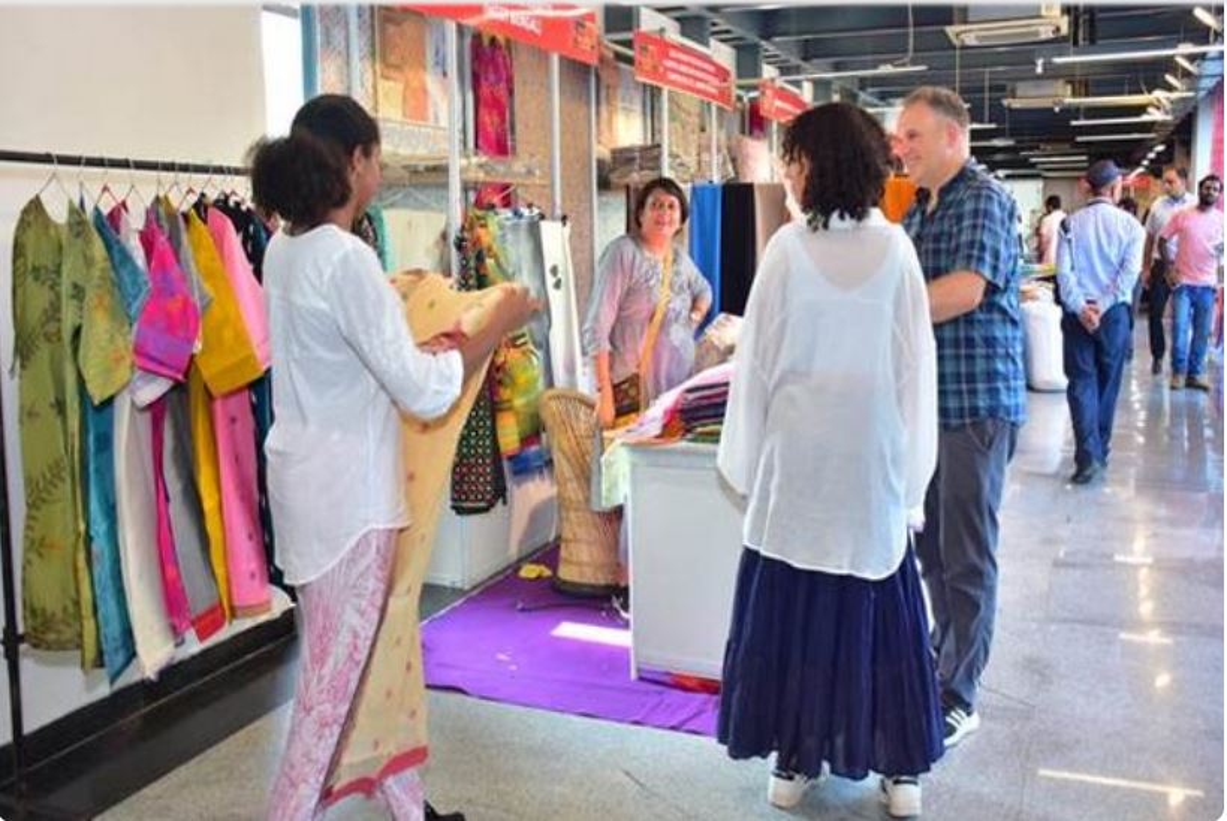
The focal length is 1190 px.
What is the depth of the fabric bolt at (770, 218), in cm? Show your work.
Edges: (757, 183), (759, 262)
Real size ≈ 31.9 cm
Size in pixels = sqrt((759 - 757)^2 + (262 - 183)^2) = 79 px
Distance = focal length * real size / size in pixels = 1190 * 31.9 / 79 = 480.5 cm
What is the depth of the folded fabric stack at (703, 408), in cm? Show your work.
Edges: (703, 384), (703, 442)
Real size ≈ 15.7 cm
Size in pixels = 442 - 384 = 58 px
Distance = focal length * real size / size in pixels = 1190 * 15.7 / 58 = 322.1 cm
